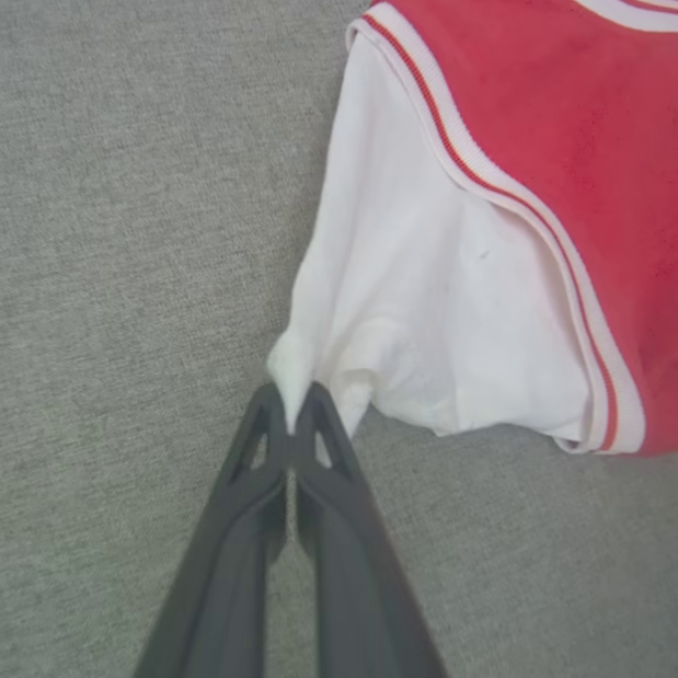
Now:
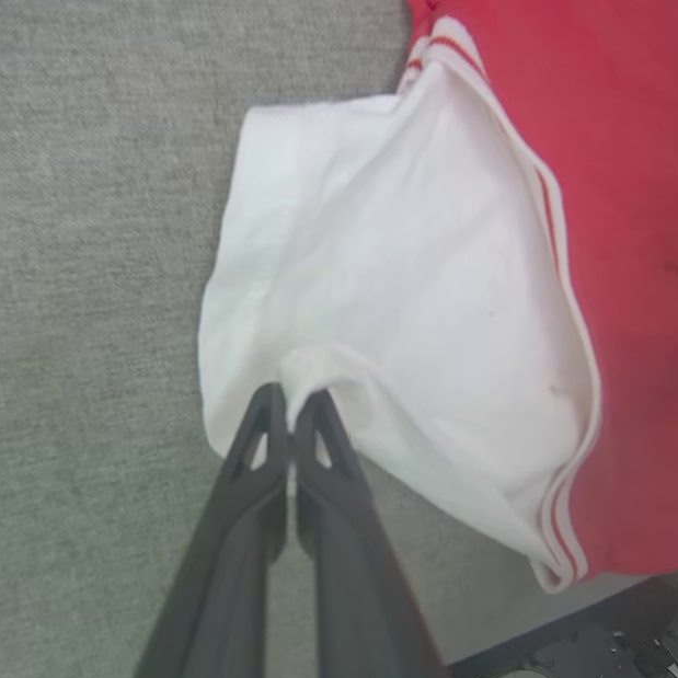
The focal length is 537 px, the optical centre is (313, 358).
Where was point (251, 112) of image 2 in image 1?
hidden
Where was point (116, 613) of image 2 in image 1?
out of view
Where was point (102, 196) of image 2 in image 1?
[171, 534]
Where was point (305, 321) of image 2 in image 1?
hidden
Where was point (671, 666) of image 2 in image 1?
out of view
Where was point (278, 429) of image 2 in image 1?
on the gripper
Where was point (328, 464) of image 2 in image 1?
on the gripper
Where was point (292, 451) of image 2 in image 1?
on the gripper
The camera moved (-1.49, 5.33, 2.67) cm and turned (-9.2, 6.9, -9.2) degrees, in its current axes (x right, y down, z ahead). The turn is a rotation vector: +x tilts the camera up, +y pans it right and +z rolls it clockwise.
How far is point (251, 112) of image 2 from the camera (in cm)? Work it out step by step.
Same point in image 1: hidden, so can't triangulate
Depth by eye ~ 12.9 cm
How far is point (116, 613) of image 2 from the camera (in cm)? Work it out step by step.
Same point in image 1: out of view, so can't triangulate
Depth by eye ~ 12.6 cm
